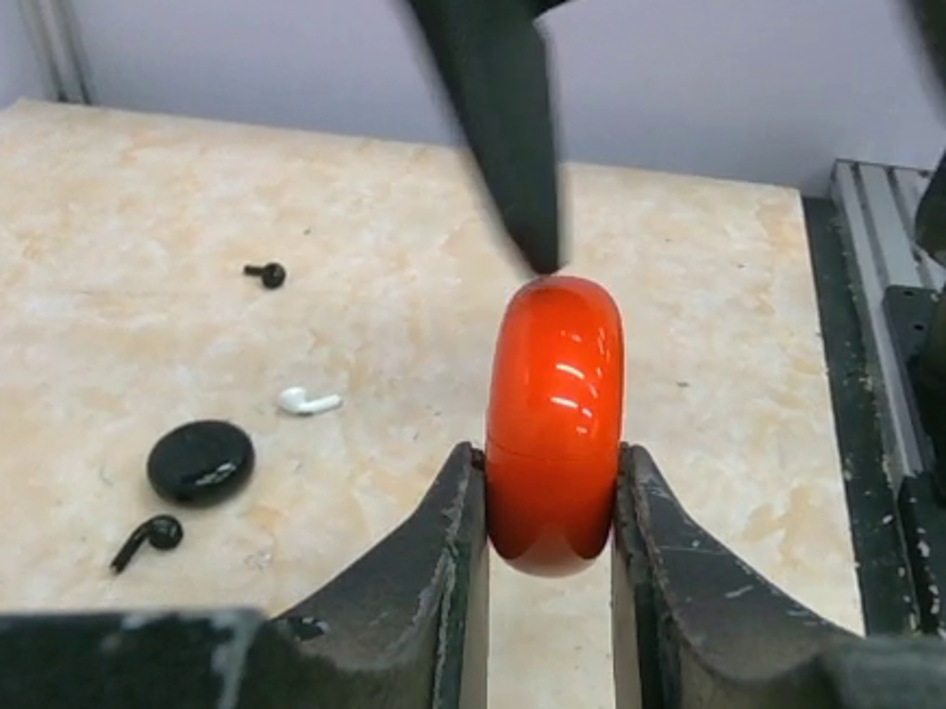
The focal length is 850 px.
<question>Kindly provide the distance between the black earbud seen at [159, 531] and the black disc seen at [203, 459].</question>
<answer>3.9cm</answer>
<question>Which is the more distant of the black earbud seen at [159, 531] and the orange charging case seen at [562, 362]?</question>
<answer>The black earbud</answer>
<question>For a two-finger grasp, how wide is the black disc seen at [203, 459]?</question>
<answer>4.8cm</answer>
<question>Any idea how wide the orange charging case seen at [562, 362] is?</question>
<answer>2.0cm</answer>
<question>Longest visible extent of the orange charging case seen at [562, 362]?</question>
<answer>4.6cm</answer>
